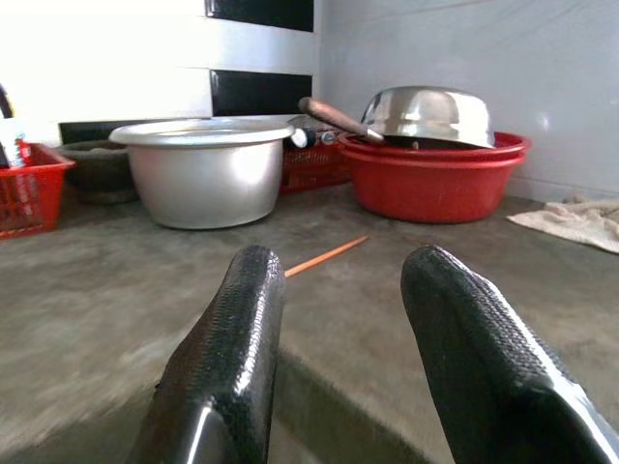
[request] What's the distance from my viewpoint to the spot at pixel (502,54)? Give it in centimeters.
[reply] Approx. 65.7 centimeters
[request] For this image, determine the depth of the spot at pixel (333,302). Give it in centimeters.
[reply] Approx. 34.0 centimeters
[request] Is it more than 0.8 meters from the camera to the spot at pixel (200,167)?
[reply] No
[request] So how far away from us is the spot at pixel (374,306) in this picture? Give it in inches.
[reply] Approx. 13.2 inches
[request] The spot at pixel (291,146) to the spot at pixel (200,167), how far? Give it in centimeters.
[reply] Approx. 18.1 centimeters
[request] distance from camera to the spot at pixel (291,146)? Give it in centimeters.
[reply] Approx. 59.9 centimeters
